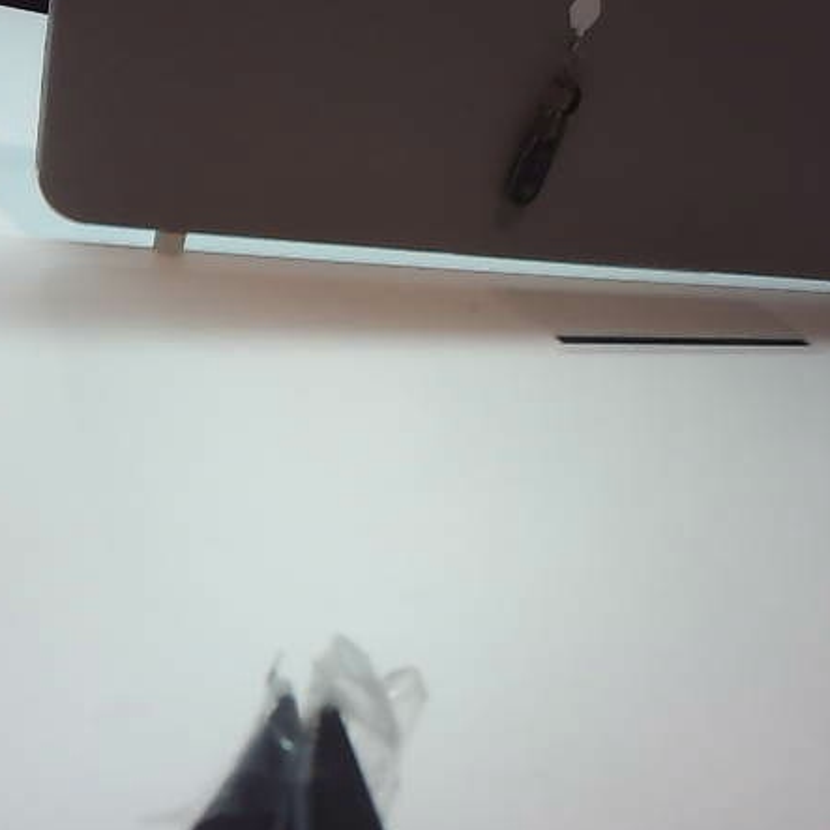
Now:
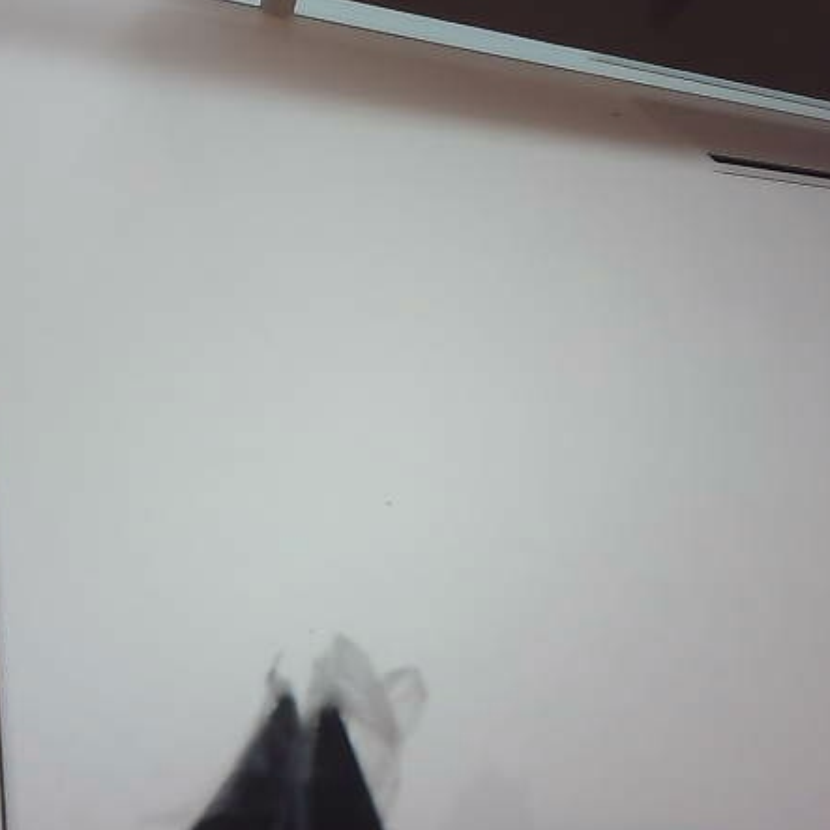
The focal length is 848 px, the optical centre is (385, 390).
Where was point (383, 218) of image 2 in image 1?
[264, 447]
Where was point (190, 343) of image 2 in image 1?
[92, 602]
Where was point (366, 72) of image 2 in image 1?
[250, 299]
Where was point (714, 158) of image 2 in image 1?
[562, 339]
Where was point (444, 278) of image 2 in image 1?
[319, 499]
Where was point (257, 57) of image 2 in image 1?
[151, 300]
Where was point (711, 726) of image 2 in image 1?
out of view
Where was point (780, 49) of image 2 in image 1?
[612, 235]
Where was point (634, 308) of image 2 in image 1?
[487, 503]
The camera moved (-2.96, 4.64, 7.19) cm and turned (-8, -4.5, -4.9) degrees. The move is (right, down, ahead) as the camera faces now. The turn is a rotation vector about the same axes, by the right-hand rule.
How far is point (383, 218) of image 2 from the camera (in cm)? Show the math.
Same point in image 1: (264, 447)
Lens distortion: small
With the camera's turn undone = (264, 447) rotated by (8, 4.5, 4.9) degrees = (332, 321)
Disparity in y = 321 - 218 = 103 px
Pixels from centre = 321 - 390 = -69 px
Depth = (focal length × move down - pixels from centre × move ahead) / disparity = (848 × 4.64 - (-69) × 7.19) / 103 = (3934.72 - (-496.11)) / 103 = 4430.83 / 103 = 43.0 cm
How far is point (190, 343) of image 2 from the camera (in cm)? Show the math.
Same point in image 1: (92, 602)
Lens distortion: small
With the camera's turn undone = (92, 602) rotated by (8, 4.5, 4.9) degrees = (159, 455)
Disparity in y = 455 - 343 = 112 px
Pixels from centre = 455 - 390 = 65 px
Depth = (focal length × move down - pixels from centre × move ahead) / disparity = (848 × 4.64 - 65 × 7.19) / 112 = (3934.72 - 467.35) / 112 = 3467.37 / 112 = 31.0 cm
